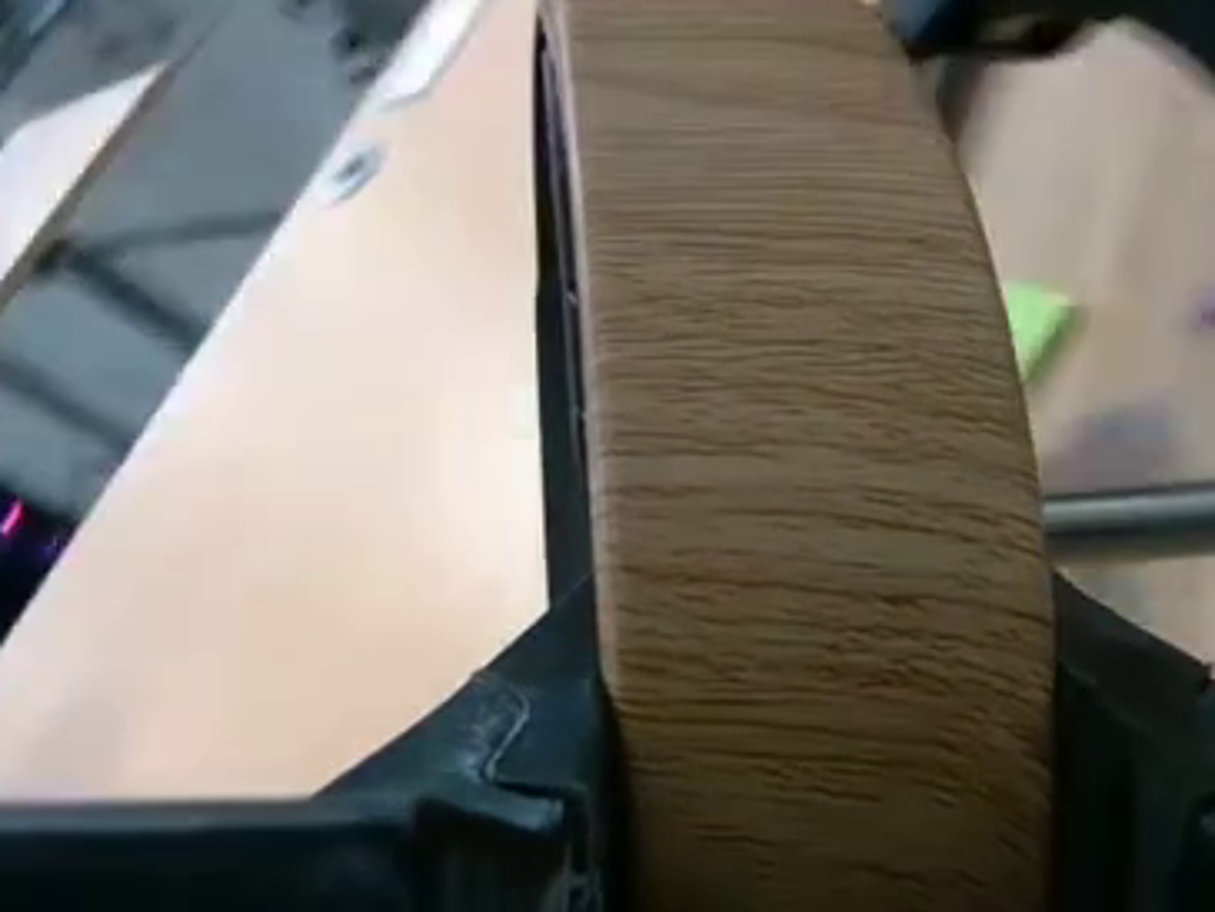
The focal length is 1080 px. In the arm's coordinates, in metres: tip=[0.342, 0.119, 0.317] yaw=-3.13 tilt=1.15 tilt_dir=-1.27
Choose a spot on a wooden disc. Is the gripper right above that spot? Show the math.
Wooden disc: at (813, 494)
Spot straight below the gripper: (829, 597)
Offset right in the picture ~ 0.014 m
Offset up in the picture ~ -0.011 m (as if seen from straight overhead; perspective puts the point's pixel above the landing spot)
Picture right, in the arm's axes = (cos(yaw), sin(yaw)) = (cos(-3.13), sin(-3.13)) = (-1.000, -0.012)
Picture up, in the arm's axes = (-sin(yaw), cos(yaw)) = (0.012, -1.000)
Move = offset right * picture right + offset up * picture up = 0.014 * (-1.000, -0.012) + (-0.011) * (0.012, -1.000) = (-0.014, 0.011) m
Target = tip + move = (0.342, 0.119) + (-0.014, 0.011) = (0.328, 0.130) m
Distance to move = sqrt((-0.014)**2 + 0.011**2) = 0.018 m
Lined up (within 0.02 m)? 0.018 < 0.02, so yes
